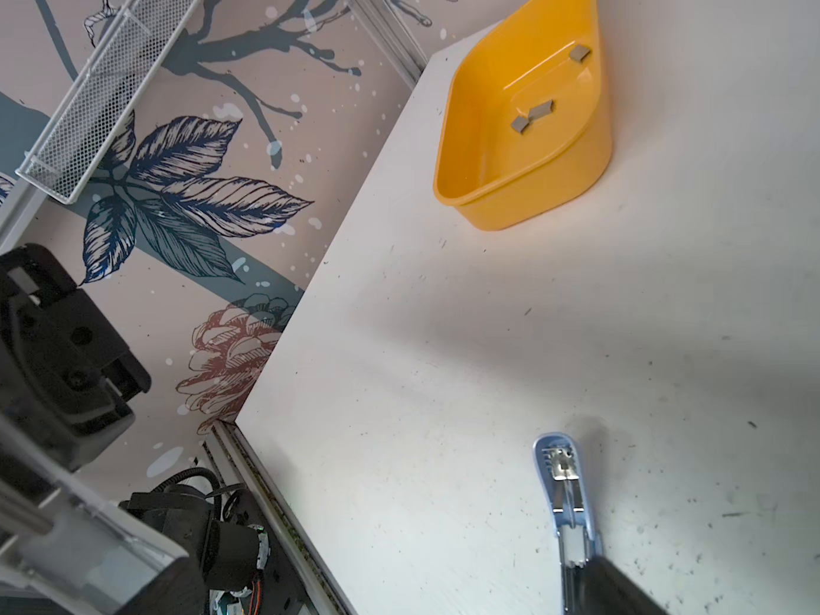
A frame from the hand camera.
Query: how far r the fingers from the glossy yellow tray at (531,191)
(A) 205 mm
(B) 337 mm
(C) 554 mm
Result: (B)
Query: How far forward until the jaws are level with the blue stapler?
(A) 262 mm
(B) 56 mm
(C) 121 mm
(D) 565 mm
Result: (C)
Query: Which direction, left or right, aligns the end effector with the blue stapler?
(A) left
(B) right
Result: (B)
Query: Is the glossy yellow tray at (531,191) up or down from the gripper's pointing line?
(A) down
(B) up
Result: (B)
